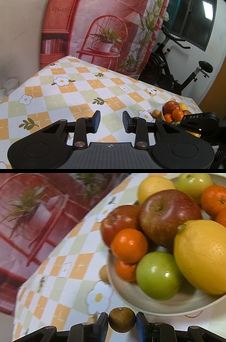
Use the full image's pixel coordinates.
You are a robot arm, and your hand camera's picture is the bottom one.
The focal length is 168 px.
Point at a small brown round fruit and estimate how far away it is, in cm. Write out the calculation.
Pixel: (121, 320)
Edges: (122, 307), (122, 333)
Apparent size = 333 - 307 = 26 px
Physical size ≈ 2.1 cm
Depth = focal length · physical size / apparent size = 168 · 2.1 / 26 = 13.6 cm
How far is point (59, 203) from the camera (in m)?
0.811
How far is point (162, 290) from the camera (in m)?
0.139
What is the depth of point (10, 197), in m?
0.614
